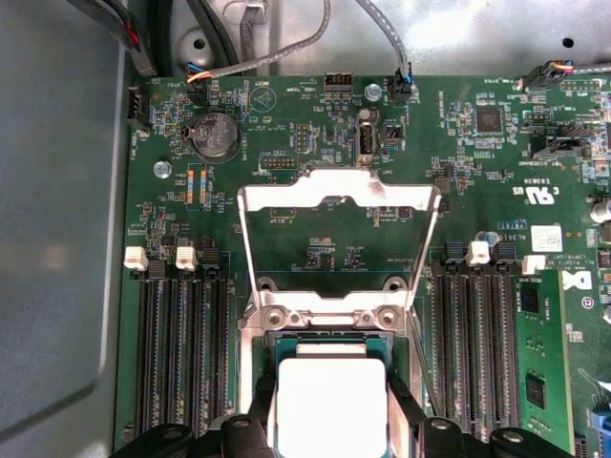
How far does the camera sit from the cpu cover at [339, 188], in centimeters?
11.7 centimeters
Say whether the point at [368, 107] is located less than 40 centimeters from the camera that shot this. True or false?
True
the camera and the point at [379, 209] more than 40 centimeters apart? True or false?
False
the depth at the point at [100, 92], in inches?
6.0 inches
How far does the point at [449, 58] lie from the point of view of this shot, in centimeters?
18.8 centimeters
